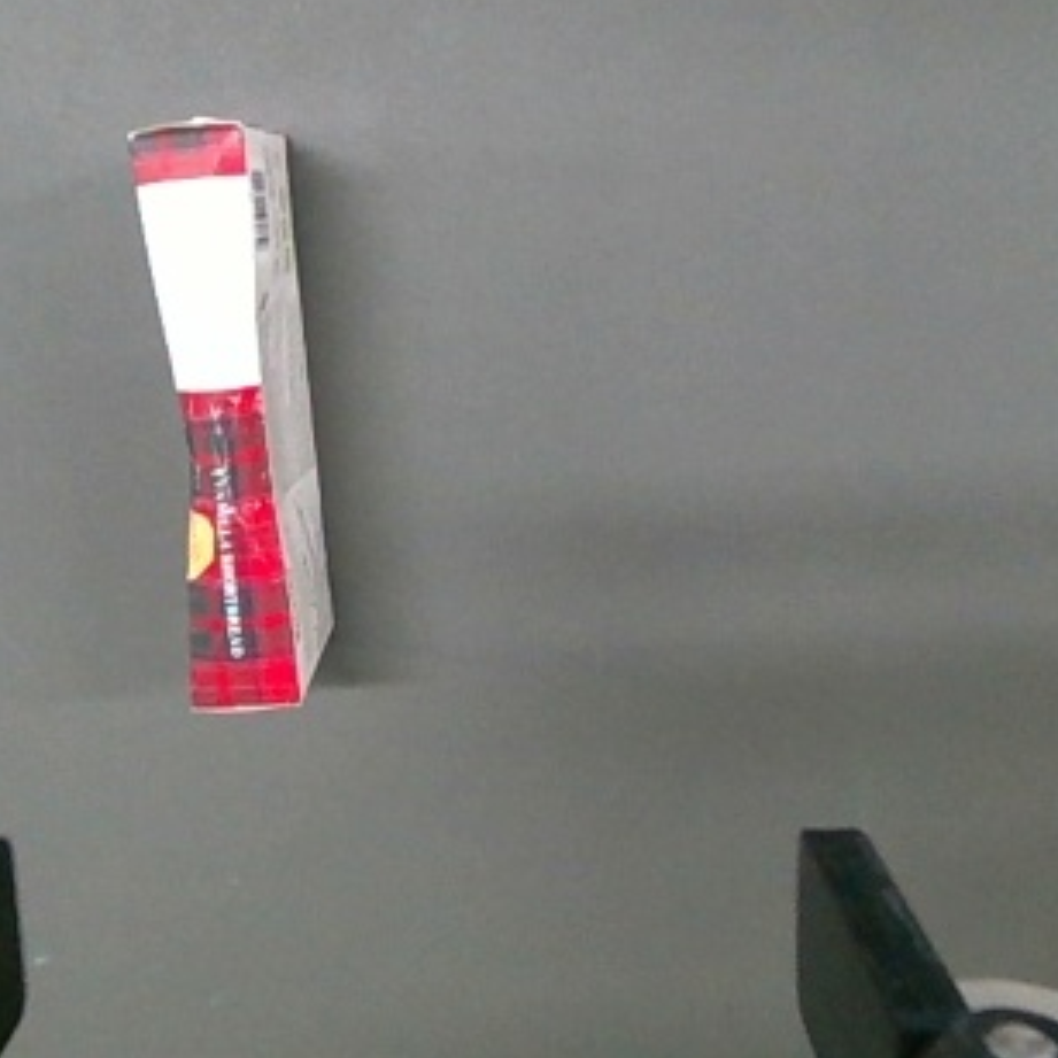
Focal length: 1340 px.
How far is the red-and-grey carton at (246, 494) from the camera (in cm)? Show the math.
Real span: about 21.2 cm
Edge pixels: (204, 118), (271, 707)
Span in pixels = sqrt((271 - 204)^2 + (707 - 118)^2) = 593 px
Depth = focal length * real span / span in pixels = 1340 * 21.2 / 593 = 47.9 cm
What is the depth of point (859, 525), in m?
0.544
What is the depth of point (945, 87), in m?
0.509
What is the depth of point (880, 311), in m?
0.527
